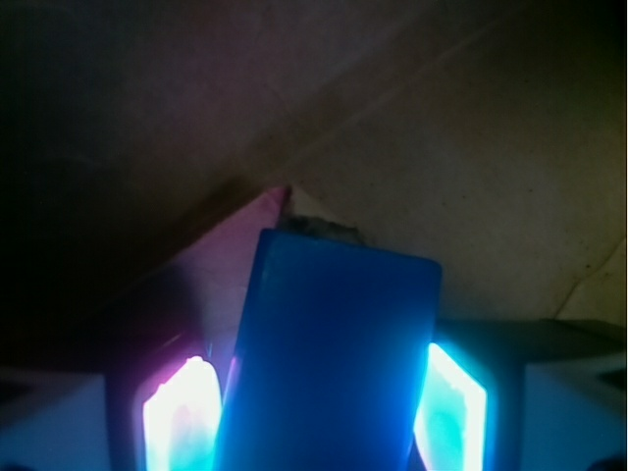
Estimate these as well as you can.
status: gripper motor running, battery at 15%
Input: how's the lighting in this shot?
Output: dim, with bright glowing spots
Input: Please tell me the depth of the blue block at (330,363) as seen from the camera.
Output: The camera is 2.5 in from the blue block at (330,363).
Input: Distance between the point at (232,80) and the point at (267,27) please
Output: Roughly 0.7 in.
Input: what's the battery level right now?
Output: the battery is at 15%.
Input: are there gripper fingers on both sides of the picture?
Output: yes, one on each side
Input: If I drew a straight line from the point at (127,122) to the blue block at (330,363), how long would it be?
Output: It comes to 3.0 in.
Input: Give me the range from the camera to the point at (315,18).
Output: Somewhere near 3.2 in.
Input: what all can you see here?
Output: a blue object with rounded corners, two gripper fingers with glowing lights, and a brownish cardboard-like surface behind them.
